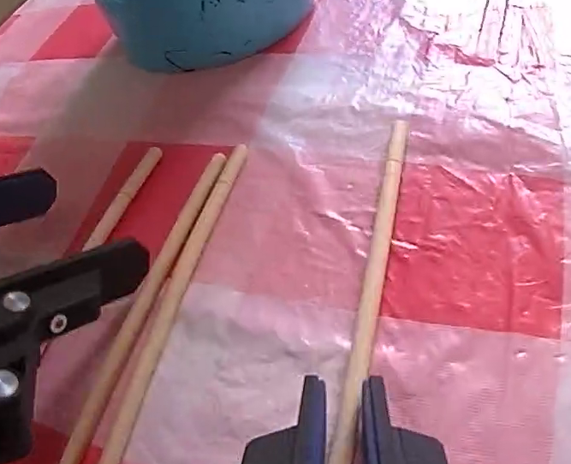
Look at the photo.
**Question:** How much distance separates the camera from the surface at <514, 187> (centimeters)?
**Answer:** ~15.7 centimeters

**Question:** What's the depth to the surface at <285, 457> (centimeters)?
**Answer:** ~9.0 centimeters

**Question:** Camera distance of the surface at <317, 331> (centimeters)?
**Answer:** ~14.3 centimeters

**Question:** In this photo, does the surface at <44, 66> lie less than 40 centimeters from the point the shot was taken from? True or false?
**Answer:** True

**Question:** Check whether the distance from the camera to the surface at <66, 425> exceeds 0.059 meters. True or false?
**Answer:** True

